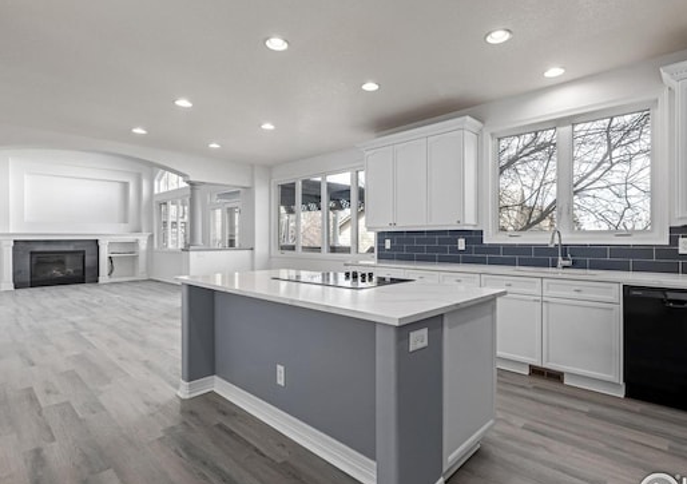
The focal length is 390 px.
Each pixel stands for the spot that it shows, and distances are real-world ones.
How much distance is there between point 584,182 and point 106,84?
4435 mm

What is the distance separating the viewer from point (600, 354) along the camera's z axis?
270cm

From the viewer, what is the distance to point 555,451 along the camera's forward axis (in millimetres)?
1969

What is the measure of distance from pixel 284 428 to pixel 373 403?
76cm

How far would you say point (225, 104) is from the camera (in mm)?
4261

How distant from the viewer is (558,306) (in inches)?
115

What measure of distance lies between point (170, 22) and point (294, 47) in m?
0.81

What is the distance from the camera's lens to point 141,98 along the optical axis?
4085 millimetres

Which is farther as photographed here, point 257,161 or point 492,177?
point 257,161

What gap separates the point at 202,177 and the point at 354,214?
289 centimetres

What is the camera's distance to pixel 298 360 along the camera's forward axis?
2.24m

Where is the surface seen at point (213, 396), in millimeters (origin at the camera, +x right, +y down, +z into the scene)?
(-935, 1126, 2856)

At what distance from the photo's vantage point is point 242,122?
193 inches

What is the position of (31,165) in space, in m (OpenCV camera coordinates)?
(-6.83, -1.68, 9.19)

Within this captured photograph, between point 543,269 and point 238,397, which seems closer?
point 238,397

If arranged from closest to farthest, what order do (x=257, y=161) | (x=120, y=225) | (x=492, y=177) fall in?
1. (x=492, y=177)
2. (x=257, y=161)
3. (x=120, y=225)

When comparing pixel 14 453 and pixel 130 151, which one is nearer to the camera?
pixel 14 453

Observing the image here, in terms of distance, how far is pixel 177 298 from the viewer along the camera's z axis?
722 centimetres

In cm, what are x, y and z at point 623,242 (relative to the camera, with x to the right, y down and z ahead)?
(233, 1, 303)

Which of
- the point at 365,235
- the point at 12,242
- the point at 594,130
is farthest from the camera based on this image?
the point at 12,242

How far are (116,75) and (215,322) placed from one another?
2.32 metres

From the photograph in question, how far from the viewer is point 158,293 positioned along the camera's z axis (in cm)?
796

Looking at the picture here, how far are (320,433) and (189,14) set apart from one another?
2631mm
